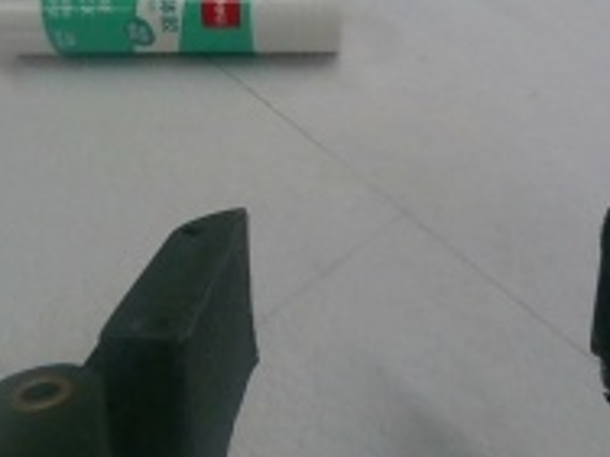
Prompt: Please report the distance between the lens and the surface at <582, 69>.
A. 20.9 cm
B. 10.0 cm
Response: A

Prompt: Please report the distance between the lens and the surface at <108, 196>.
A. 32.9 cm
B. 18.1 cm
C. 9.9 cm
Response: B

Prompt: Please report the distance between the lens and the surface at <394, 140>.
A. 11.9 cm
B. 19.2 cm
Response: B

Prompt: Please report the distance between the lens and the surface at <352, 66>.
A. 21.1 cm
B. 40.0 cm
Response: A

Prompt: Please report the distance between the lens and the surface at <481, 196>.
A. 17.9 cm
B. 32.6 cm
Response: A

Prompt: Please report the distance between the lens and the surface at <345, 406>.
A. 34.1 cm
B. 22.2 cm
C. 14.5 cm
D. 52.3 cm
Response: C

